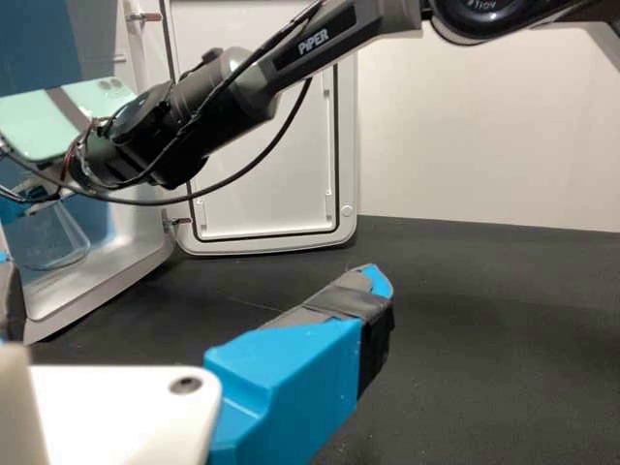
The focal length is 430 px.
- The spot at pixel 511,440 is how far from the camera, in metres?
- 0.314 metres
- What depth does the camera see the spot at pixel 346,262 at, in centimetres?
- 60.8 centimetres
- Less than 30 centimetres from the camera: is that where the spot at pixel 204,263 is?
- No
